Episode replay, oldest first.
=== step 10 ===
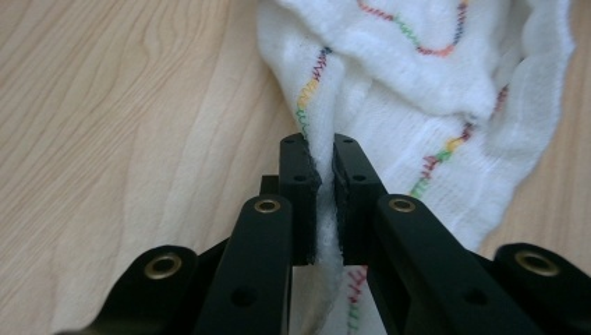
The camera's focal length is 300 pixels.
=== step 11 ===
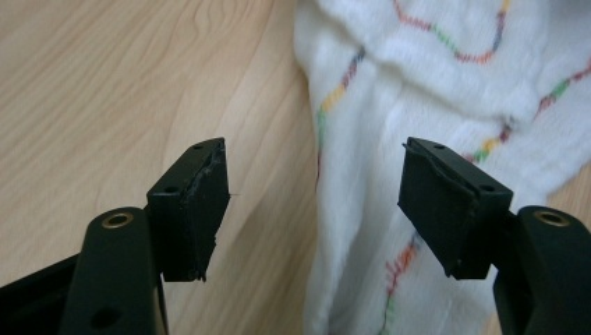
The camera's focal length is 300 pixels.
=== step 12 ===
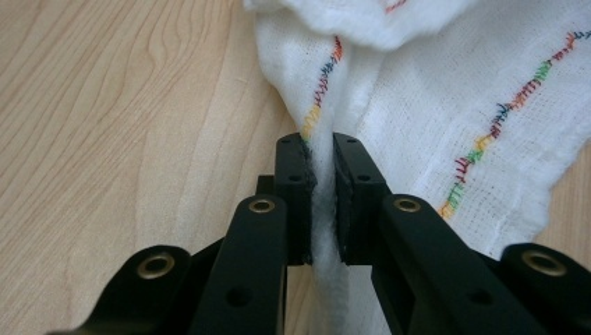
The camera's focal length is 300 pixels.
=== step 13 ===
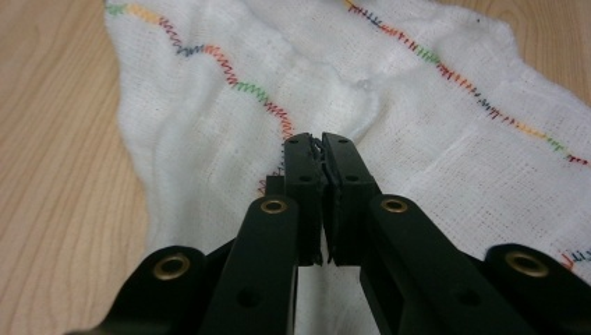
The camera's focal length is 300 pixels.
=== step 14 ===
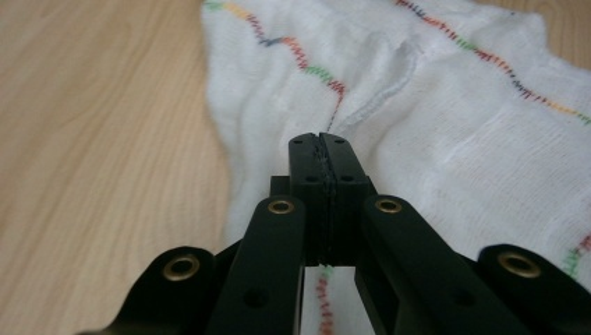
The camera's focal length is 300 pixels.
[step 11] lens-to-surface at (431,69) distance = 13.4 centimetres
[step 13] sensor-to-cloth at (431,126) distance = 12.9 centimetres
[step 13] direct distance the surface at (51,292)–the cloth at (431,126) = 16.1 centimetres
